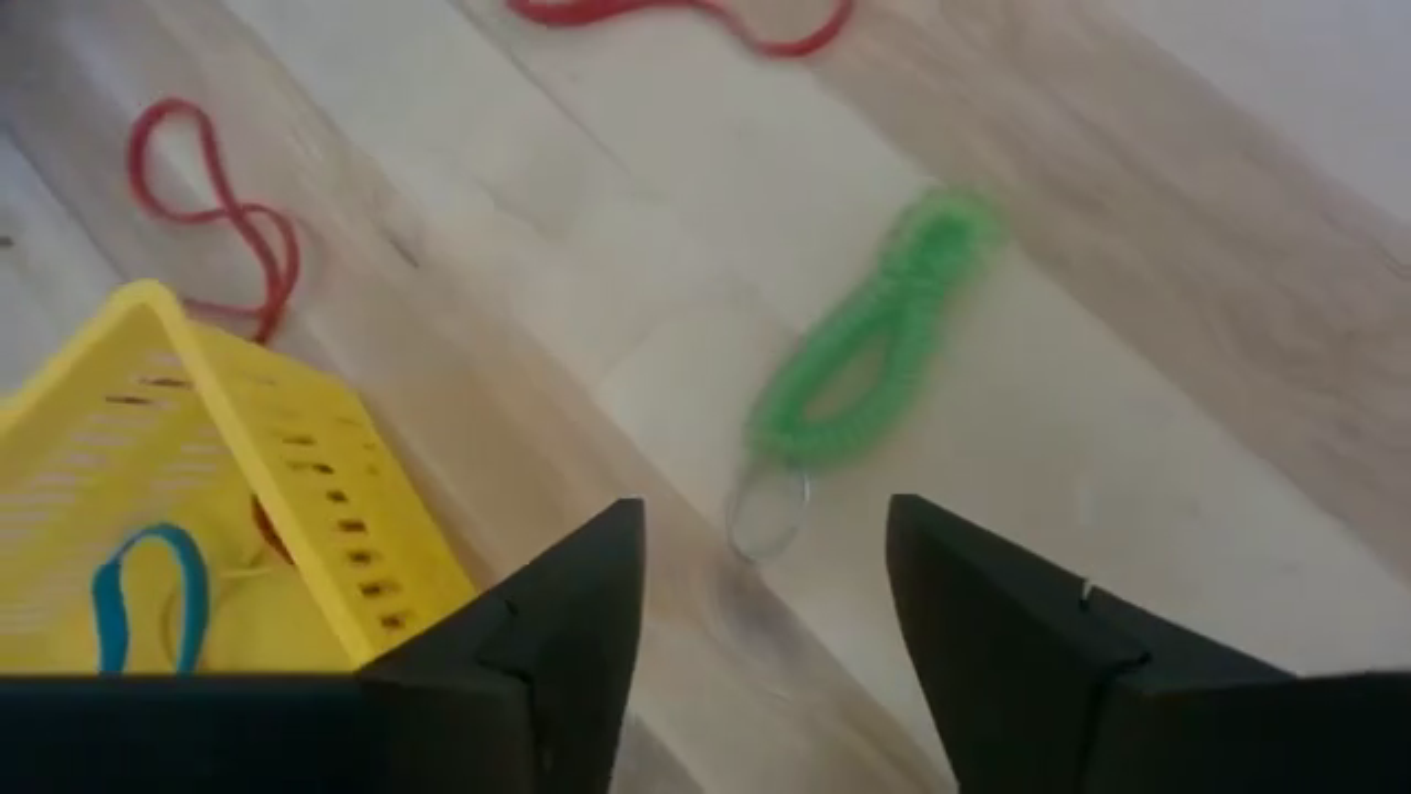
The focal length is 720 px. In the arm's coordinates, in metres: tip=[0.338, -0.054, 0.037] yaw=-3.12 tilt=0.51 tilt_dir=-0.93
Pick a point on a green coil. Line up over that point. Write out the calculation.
Green coil: at (949, 230)
Spot straight below the gripper: (826, 503)
Error right in the image ≈ 0.027 m
Error up in the image ≈ 0.058 m
Image right, in the arm's axes = (cos(yaw), sin(yaw)) = (cos(-3.12), sin(-3.12)) = (-1.000, -0.022)
Image up, in the arm's axes = (-sin(yaw), cos(yaw)) = (0.022, -1.000)
Move = error right × image right + error up × image up = 0.027 × (-1.000, -0.022) + 0.058 × (0.022, -1.000) = (-0.026, -0.059) m
Target = tip + move = (0.338, -0.054) + (-0.026, -0.059) = (0.312, -0.113) m
Distance to move = √((-0.026)² + (-0.059)²) = 0.064 m
Lined up already (within 0.02 m)? 0.064 ≥ 0.02, so no
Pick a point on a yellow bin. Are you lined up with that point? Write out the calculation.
Yellow bin: at (168, 426)
Spot straight below the gripper: (826, 503)
Error right in the image ≈ -0.143 m
Error up in the image ≈ 0.017 m
Image right, in the arm's axes = (cos(yaw), sin(yaw)) = (cos(-3.12), sin(-3.12)) = (-1.000, -0.022)
Image up, in the arm's axes = (-sin(yaw), cos(yaw)) = (0.022, -1.000)
Move = error right × image right + error up × image up = -0.143 × (-1.000, -0.022) + 0.017 × (0.022, -1.000) = (0.143, -0.014) m
Target = tip + move = (0.338, -0.054) + (0.143, -0.014) = (0.481, -0.068) m
Distance to move = √(0.143² + (-0.014)²) = 0.144 m
Lined up (within 0.02 m)? 0.144 ≥ 0.02, so no
